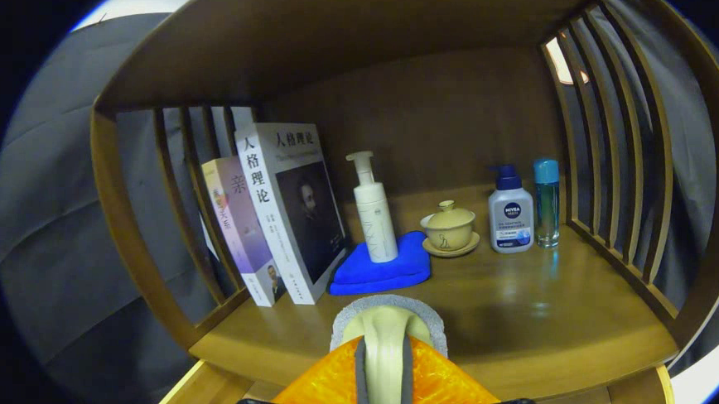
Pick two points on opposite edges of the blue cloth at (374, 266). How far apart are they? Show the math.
Actual size: about 12.9 cm
Edges: (334, 276), (427, 255)
Size in pixels = sqrt((427 - 334)^2 + (276 - 255)^2) = 95 px
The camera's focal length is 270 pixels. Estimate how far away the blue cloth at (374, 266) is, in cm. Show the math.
Depth = focal length * actual size / size in pixels = 270 * 12.9 / 95 = 36.7 cm
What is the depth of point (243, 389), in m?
0.273
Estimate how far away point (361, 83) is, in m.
0.397
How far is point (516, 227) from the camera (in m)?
0.337
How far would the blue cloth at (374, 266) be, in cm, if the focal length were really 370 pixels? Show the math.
Depth = focal length * actual size / size in pixels = 370 * 12.9 / 95 = 50.2 cm
